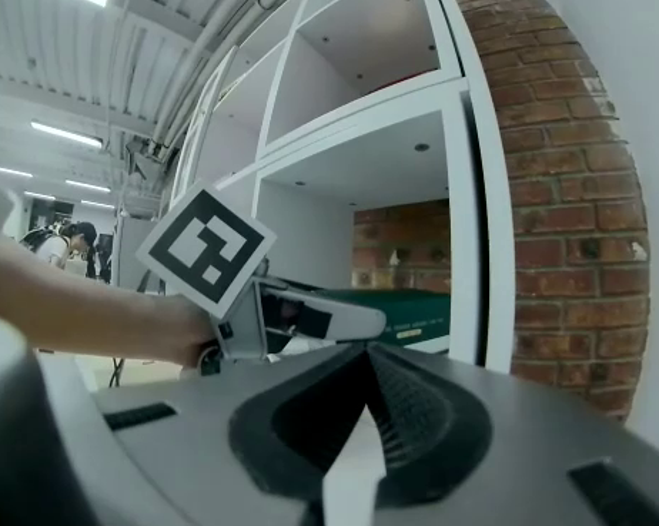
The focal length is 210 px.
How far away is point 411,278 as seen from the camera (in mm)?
455

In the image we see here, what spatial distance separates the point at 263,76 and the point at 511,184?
0.632m

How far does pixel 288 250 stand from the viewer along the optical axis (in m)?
0.339

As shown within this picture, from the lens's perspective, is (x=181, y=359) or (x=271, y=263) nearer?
(x=181, y=359)

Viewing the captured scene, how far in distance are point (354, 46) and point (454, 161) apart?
437mm

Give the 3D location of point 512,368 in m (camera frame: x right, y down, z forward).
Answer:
(0.332, 0.212, 0.302)

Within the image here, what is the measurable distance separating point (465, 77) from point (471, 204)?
0.365ft

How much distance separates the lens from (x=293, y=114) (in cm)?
32.1

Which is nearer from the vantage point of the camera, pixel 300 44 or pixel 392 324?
pixel 392 324

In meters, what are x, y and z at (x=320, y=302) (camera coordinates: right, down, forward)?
(-0.007, 0.029, 0.158)

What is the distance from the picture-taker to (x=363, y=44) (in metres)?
0.313

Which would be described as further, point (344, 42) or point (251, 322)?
point (344, 42)

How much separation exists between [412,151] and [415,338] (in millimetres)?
197

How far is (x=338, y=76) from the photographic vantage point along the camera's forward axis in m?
0.399

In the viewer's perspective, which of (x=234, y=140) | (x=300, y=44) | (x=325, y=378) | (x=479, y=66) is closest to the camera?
(x=325, y=378)

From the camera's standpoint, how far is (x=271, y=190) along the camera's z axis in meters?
0.310

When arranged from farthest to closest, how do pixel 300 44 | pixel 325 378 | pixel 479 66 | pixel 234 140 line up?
pixel 234 140 > pixel 300 44 > pixel 479 66 > pixel 325 378

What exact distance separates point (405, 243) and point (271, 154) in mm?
333

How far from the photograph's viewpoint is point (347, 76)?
410 millimetres

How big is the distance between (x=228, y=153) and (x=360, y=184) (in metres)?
0.567

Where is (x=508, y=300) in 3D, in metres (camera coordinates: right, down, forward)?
(0.106, 0.025, 0.103)

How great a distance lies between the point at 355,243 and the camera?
0.559 meters

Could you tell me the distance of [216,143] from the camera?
605 mm
